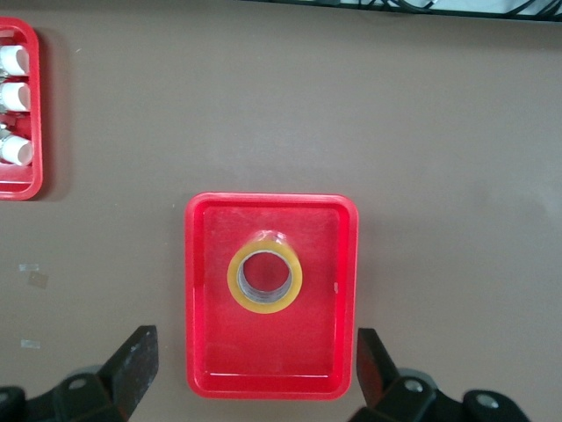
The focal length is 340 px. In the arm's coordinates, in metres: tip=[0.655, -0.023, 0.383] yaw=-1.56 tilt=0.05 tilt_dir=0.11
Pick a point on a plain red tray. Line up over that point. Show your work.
Plain red tray: at (290, 353)
Spot straight below the gripper: (275, 235)
Offset right in the picture ≈ 0.021 m
Offset up in the picture ≈ -0.205 m
Picture right, in the arm's axes = (cos(yaw), sin(yaw)) = (cos(-1.56), sin(-1.56)) = (0.011, -1.000)
Picture up, in the arm's axes = (-sin(yaw), cos(yaw)) = (1.000, 0.011)
Move = offset right × picture right + offset up × picture up = 0.021 × (0.011, -1.000) + (-0.205) × (1.000, 0.011) = (-0.205, -0.023) m
New position = tip + move = (0.655, -0.023) + (-0.205, -0.023) = (0.450, -0.046) m
Distance to move = √((-0.205)² + (-0.023)²) = 0.206 m
Already lined up (within 0.02 m)? 0.206 ≥ 0.02, so no
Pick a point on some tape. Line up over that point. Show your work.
Tape: at (256, 301)
Spot straight below the gripper: (275, 235)
Offset right in the picture ≈ -0.030 m
Offset up in the picture ≈ -0.097 m
Picture right, in the arm's axes = (cos(yaw), sin(yaw)) = (cos(-1.56), sin(-1.56)) = (0.011, -1.000)
Picture up, in the arm's axes = (-sin(yaw), cos(yaw)) = (1.000, 0.011)
Move = offset right × picture right + offset up × picture up = -0.030 × (0.011, -1.000) + (-0.097) × (1.000, 0.011) = (-0.097, 0.029) m
New position = tip + move = (0.655, -0.023) + (-0.097, 0.029) = (0.558, 0.006) m
Distance to move = √((-0.097)² + 0.029²) = 0.101 m
Already lined up (within 0.02 m)? 0.101 ≥ 0.02, so no
